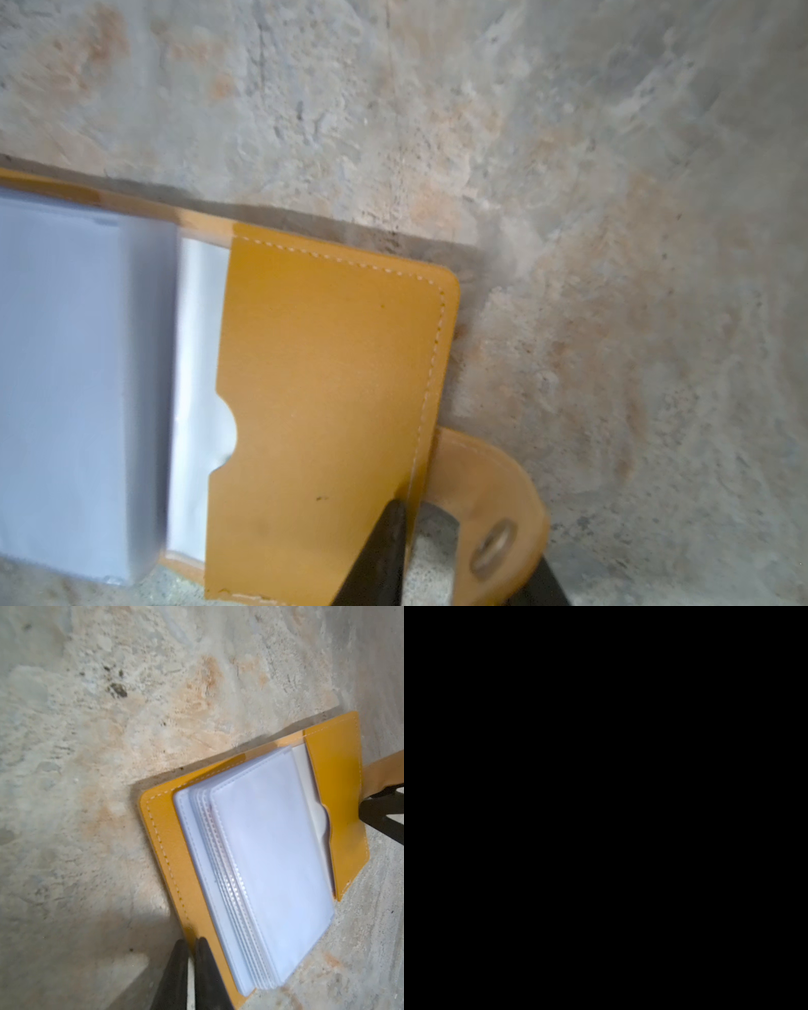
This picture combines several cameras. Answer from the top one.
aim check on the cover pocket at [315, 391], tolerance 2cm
no
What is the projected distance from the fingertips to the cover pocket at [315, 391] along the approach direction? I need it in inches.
Roughly 0.4in.
